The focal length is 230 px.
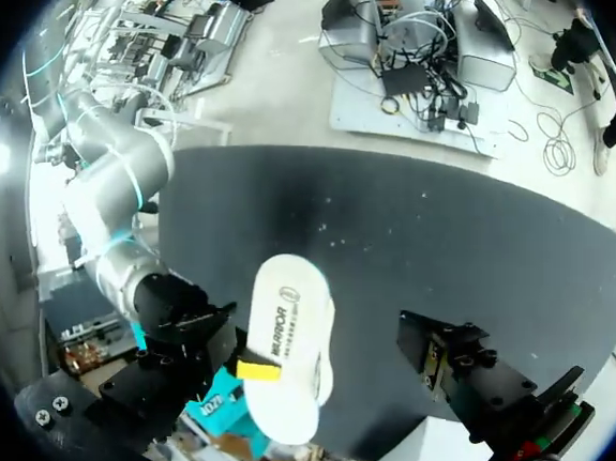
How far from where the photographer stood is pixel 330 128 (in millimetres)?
1034

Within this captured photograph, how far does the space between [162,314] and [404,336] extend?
216 millimetres

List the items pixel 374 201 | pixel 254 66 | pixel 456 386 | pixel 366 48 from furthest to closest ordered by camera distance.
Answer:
pixel 254 66, pixel 366 48, pixel 374 201, pixel 456 386

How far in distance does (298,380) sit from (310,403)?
0.033 metres

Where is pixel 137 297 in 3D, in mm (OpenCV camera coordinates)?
(-196, 75, 197)

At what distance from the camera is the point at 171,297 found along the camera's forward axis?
0.197m

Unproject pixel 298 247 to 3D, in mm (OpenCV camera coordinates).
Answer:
(-14, 26, 337)

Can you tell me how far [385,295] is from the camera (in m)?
0.279

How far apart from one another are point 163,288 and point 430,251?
0.311 meters

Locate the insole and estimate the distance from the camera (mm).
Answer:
(288, 349), 173 mm

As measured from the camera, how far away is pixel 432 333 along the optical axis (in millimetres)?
69

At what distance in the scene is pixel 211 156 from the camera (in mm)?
427

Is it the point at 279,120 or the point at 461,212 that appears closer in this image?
the point at 461,212

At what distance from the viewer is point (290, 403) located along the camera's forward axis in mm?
177

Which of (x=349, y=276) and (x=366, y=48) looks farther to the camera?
(x=366, y=48)

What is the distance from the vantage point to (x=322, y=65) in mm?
1015

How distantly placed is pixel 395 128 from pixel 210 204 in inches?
30.49

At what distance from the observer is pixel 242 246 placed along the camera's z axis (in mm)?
399
